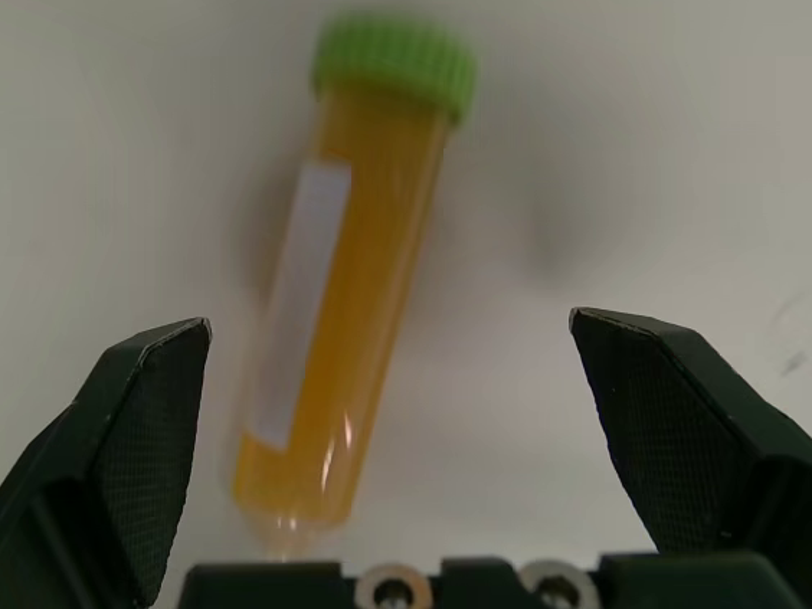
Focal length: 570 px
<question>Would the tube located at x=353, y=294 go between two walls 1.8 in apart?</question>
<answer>Yes</answer>
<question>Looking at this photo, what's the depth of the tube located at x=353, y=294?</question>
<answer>4.6 in</answer>
